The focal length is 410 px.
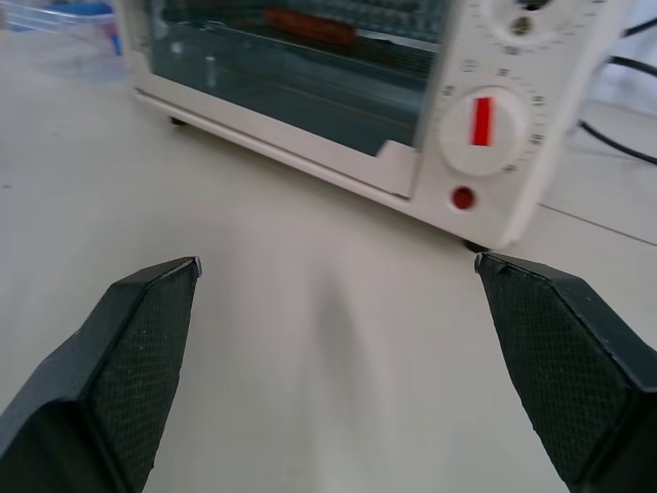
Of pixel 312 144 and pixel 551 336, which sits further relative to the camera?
pixel 312 144

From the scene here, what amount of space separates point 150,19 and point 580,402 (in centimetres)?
37.7

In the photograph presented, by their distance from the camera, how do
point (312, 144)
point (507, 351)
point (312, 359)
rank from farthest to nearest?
point (312, 144)
point (312, 359)
point (507, 351)

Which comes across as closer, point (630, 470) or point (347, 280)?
point (630, 470)

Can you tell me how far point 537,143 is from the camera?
0.184 meters

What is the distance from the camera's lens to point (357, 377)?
174 millimetres

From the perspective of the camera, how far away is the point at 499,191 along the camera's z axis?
20.1cm

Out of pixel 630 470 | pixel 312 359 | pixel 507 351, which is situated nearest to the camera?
pixel 630 470

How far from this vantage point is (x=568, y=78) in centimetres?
17.1

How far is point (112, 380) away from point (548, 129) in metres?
0.196

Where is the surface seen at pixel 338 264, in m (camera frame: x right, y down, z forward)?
(0.009, 0.011, 0.237)

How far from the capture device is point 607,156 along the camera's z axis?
0.349m

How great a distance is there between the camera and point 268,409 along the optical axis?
0.528 feet

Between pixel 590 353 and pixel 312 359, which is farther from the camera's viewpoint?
pixel 312 359

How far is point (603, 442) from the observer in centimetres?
6.0

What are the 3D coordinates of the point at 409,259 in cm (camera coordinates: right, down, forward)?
(5.2, 0.8, 24.7)

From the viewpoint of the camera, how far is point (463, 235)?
0.230m

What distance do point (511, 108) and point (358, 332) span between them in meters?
0.128

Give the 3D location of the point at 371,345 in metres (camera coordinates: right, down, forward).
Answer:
(0.022, 0.047, 0.189)

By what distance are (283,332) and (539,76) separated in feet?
0.541

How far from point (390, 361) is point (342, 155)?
5.00 inches

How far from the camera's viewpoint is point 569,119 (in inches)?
7.14

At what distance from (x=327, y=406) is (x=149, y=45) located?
1.017 ft
